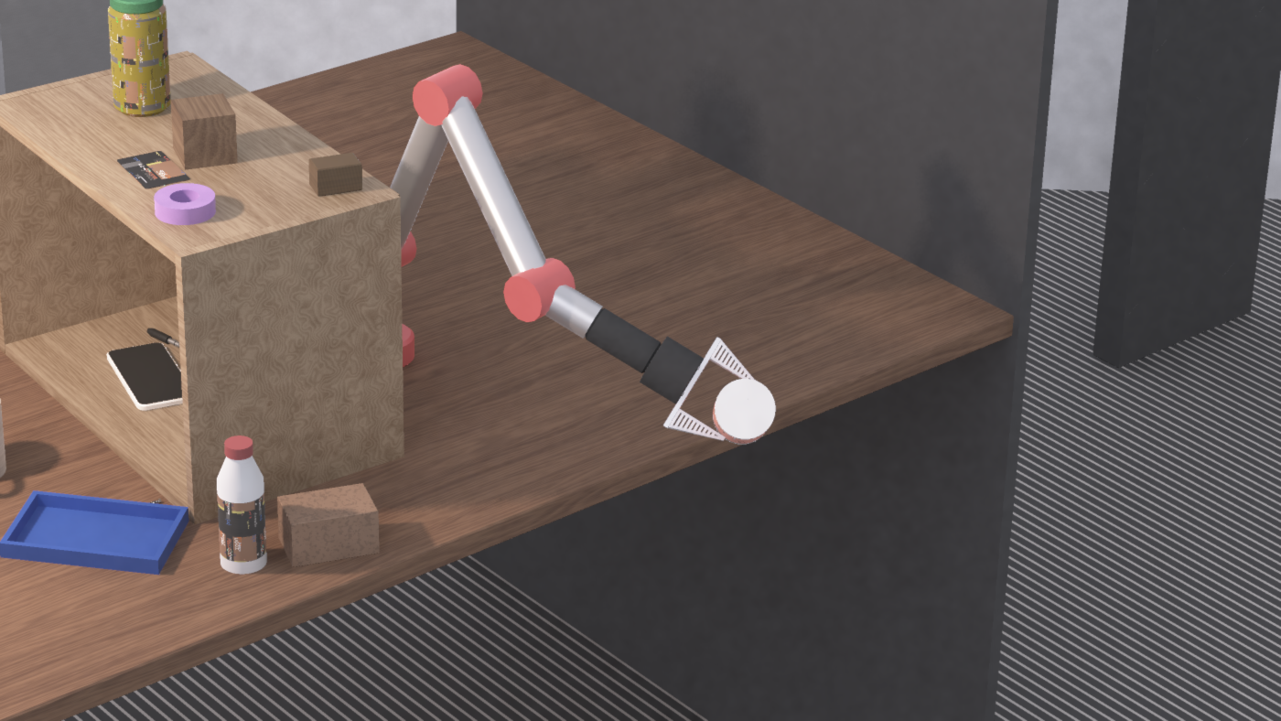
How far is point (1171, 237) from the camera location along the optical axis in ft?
19.117

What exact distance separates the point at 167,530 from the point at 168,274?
0.540 meters

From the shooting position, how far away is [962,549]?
428.9cm

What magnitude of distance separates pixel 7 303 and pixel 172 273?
0.730ft

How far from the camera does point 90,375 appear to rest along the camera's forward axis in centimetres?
385.8

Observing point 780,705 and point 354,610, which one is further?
point 354,610

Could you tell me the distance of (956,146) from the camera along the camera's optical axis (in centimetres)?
406.6

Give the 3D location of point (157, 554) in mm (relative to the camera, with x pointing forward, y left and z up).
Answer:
(3499, 521, -210)

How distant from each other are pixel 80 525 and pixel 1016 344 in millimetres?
1221

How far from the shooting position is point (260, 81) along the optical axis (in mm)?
6531

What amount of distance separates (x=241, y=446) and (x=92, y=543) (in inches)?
8.95

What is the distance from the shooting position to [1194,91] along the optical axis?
570.4 cm

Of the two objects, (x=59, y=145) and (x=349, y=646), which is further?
(x=349, y=646)

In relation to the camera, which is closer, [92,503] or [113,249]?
[92,503]

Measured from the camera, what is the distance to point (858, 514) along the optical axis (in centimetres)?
444.0

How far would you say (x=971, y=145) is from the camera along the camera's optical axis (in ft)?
13.266

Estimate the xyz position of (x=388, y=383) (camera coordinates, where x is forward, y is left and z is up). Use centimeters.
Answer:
(367.4, 28.5, -2.6)
